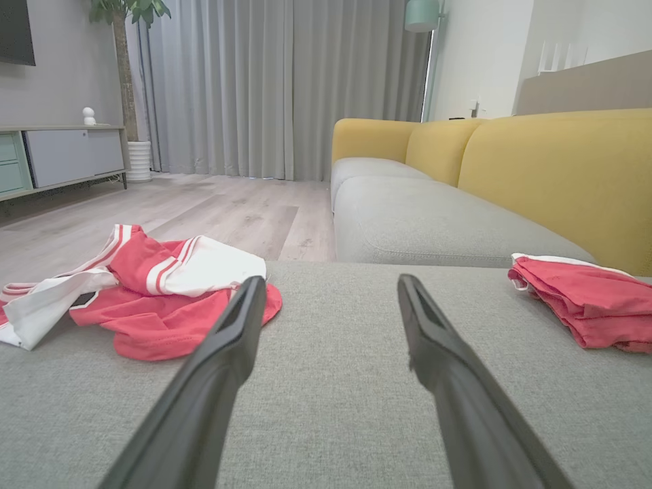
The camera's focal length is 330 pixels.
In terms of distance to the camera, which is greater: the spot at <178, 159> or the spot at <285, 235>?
The spot at <178, 159>.

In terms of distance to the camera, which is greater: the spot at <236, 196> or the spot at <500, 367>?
The spot at <236, 196>.

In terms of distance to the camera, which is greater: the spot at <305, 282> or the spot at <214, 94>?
The spot at <214, 94>.

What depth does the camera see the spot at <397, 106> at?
3.64 metres.

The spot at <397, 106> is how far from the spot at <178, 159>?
2.50 metres.

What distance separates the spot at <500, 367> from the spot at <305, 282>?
0.23 metres.

